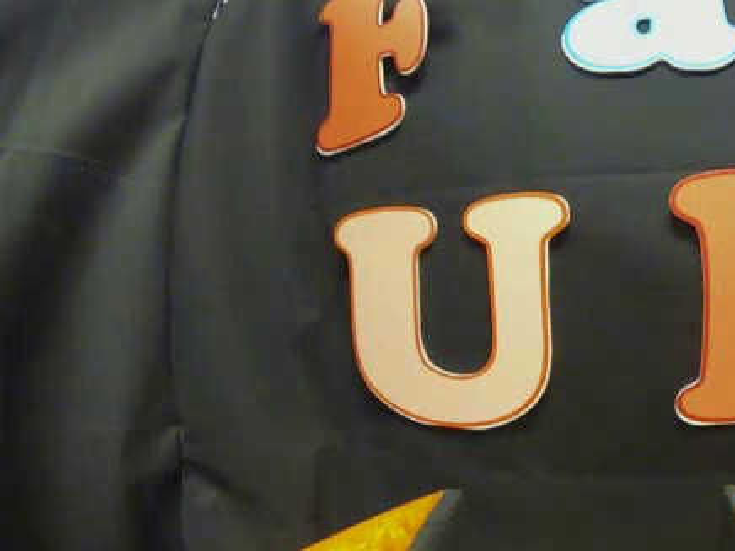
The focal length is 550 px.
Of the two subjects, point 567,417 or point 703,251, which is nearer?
point 703,251

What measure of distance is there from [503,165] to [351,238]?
0.183 metres

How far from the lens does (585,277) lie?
0.434m

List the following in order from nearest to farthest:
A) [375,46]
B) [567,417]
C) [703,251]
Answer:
[703,251], [567,417], [375,46]

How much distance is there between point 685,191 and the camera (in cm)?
38.1

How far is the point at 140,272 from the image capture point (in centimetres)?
65.5

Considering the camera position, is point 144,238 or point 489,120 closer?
point 489,120

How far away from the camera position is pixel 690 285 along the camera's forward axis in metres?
0.381

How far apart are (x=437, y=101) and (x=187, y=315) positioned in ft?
1.348

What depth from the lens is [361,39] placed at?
601mm

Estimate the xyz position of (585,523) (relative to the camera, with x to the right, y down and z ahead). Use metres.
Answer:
(0.180, 0.266, 0.424)

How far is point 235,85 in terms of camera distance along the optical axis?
67.8 cm

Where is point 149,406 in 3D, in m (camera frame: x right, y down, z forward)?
(-0.294, 0.179, 0.635)

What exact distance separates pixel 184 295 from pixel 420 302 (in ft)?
1.037

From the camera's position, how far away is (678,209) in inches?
15.09

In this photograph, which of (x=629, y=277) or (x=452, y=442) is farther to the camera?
(x=452, y=442)

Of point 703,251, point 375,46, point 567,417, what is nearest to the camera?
point 703,251

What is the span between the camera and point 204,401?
0.642m

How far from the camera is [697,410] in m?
0.373

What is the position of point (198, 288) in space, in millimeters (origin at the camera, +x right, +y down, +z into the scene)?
(-217, 19, 658)

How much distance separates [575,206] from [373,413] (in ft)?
1.078

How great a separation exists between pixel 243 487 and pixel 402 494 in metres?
0.213

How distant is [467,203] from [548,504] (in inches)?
13.35
